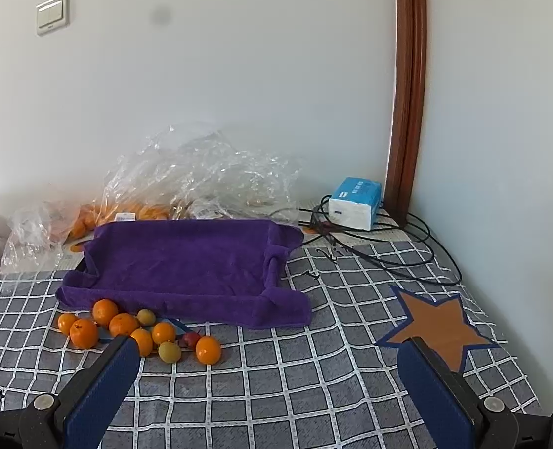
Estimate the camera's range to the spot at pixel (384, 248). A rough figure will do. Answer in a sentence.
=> The camera is separated from the spot at pixel (384, 248) by 54 cm.
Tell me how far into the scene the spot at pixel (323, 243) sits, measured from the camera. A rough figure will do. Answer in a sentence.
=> The z-distance from the camera to the spot at pixel (323, 243) is 55 cm.
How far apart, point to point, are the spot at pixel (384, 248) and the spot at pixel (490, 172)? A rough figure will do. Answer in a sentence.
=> The actual distance between the spot at pixel (384, 248) and the spot at pixel (490, 172) is close to 25 cm.
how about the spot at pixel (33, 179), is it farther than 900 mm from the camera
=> No
